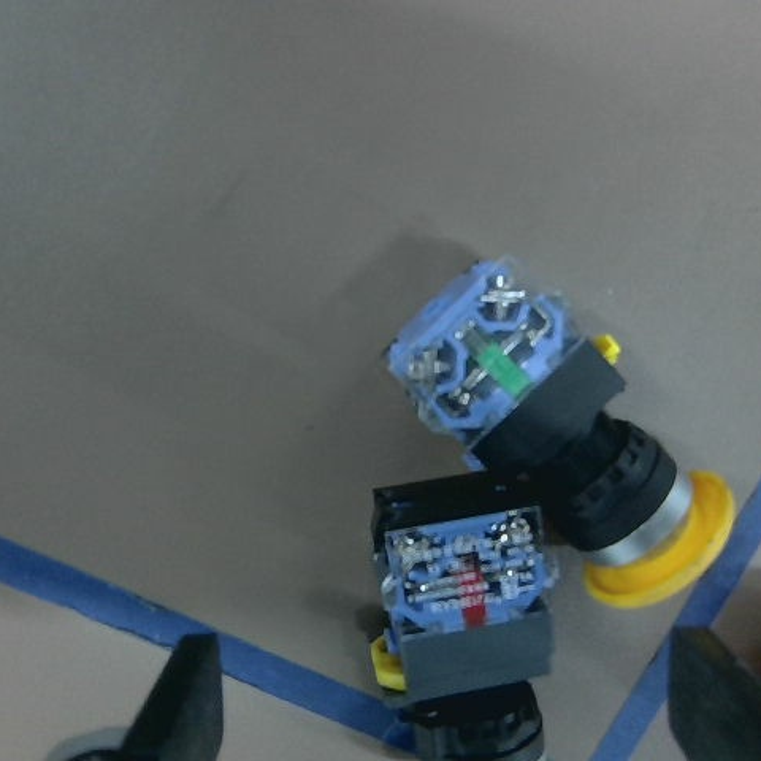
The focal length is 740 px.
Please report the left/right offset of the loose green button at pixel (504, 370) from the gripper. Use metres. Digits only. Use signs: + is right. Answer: 0.012
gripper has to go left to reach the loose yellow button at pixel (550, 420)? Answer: No
